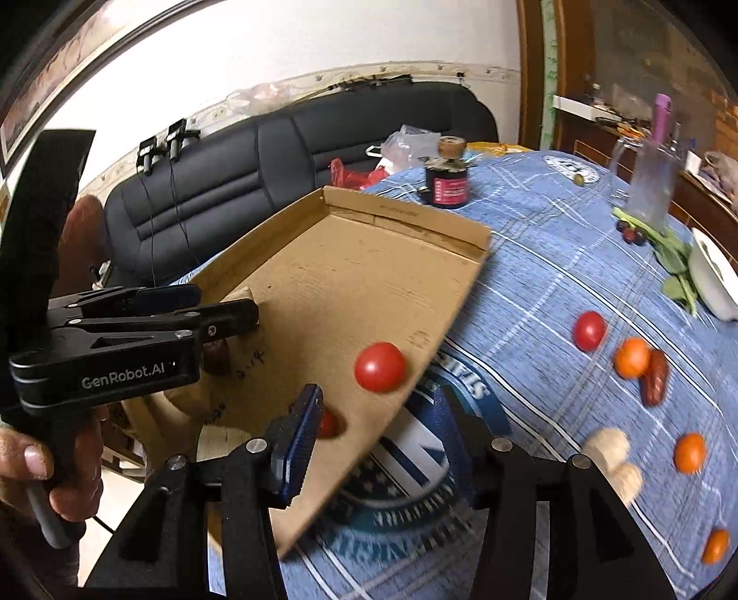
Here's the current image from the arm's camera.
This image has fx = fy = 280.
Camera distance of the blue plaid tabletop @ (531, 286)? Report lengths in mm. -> Around 232 mm.
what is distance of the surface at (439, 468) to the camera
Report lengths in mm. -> 147 mm or so.
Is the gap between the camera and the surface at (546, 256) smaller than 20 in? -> yep
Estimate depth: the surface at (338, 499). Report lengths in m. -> Estimated at 0.140 m.
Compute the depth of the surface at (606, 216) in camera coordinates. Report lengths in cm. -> It's about 30.7 cm away.
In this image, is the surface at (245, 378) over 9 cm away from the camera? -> yep
